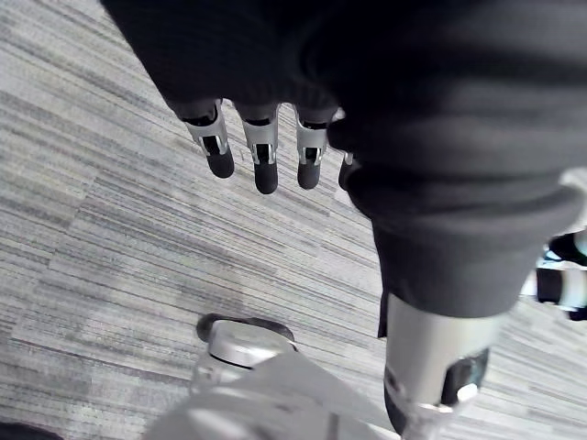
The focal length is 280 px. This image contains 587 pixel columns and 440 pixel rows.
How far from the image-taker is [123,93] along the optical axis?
563 mm

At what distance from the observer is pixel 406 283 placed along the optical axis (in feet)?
0.24

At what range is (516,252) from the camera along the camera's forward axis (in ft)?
0.19

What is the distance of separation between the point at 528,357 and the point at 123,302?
1334mm

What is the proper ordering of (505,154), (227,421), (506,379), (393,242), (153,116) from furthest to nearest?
(506,379), (153,116), (227,421), (393,242), (505,154)

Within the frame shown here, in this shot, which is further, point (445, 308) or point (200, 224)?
point (200, 224)

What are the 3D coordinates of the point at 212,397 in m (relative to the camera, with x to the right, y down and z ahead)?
(-0.061, 0.115, 0.189)

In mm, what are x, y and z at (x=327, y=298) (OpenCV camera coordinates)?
(67, 174, 689)

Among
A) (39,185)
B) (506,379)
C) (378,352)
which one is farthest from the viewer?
(506,379)

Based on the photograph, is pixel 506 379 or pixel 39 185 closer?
pixel 39 185

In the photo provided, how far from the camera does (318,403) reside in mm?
193

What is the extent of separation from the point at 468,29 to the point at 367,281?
0.75 metres

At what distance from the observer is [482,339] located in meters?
0.08

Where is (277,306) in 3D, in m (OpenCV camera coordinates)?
(-0.055, 0.178, 0.630)

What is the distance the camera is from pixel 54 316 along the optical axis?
46.6cm

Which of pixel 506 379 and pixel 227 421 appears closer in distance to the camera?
pixel 227 421

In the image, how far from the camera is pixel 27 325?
17.66 inches

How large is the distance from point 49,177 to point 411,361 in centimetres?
64.9

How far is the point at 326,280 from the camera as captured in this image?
0.69 meters

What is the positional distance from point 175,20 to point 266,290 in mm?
596

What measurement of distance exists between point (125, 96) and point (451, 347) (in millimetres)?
702

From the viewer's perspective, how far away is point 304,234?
69.0cm

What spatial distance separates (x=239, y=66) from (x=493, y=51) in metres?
0.06
